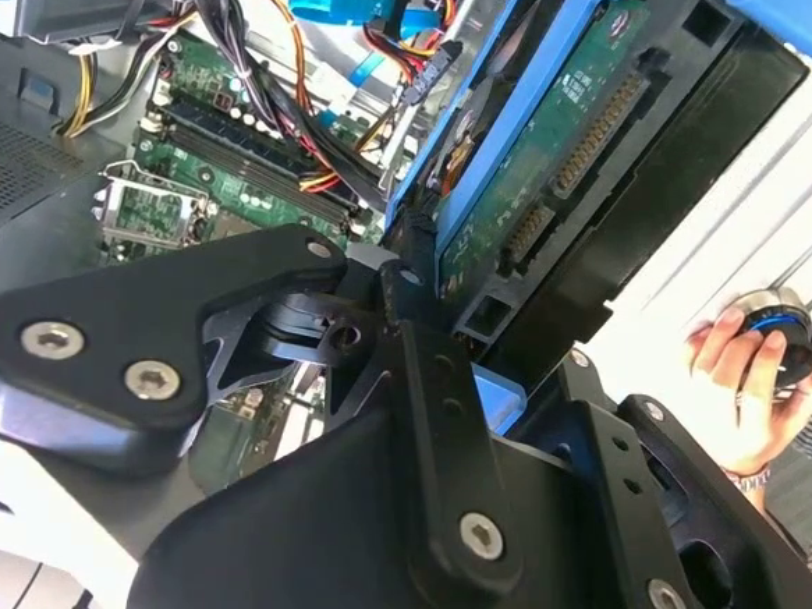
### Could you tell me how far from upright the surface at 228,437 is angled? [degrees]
approx. 24°

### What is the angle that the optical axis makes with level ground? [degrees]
approx. 58°

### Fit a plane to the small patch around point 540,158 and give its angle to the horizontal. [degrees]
approx. 86°

